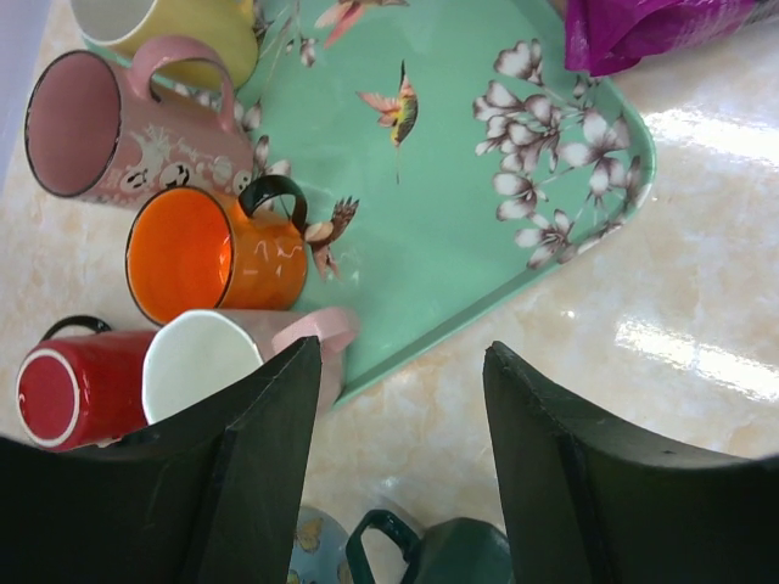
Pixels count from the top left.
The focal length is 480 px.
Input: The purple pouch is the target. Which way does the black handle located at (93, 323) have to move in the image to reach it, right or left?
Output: Right.
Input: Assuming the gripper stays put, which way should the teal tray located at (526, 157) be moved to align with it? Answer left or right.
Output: Left.
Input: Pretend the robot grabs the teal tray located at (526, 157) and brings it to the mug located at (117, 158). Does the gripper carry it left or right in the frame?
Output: Left.
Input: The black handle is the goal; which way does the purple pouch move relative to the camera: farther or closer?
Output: Farther.
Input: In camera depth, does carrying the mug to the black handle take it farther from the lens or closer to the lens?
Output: Farther.
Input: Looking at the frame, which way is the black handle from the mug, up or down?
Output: Down.
